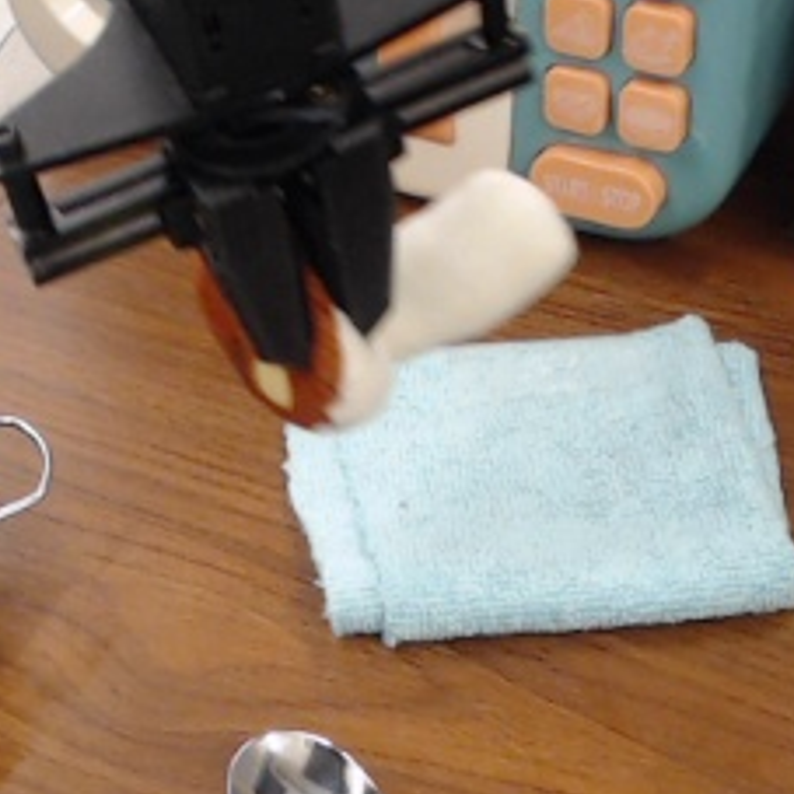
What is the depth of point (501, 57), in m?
0.40
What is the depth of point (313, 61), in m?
0.37
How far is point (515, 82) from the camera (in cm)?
40.0
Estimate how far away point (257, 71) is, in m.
0.36
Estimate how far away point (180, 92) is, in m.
0.37
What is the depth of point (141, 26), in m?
0.38
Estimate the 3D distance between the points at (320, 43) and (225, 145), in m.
0.03
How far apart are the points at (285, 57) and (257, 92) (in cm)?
0.8
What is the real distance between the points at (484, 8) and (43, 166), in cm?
8.7
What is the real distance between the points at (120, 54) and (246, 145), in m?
0.03
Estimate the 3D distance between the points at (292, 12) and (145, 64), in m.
0.03
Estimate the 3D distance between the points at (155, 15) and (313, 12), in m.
0.03
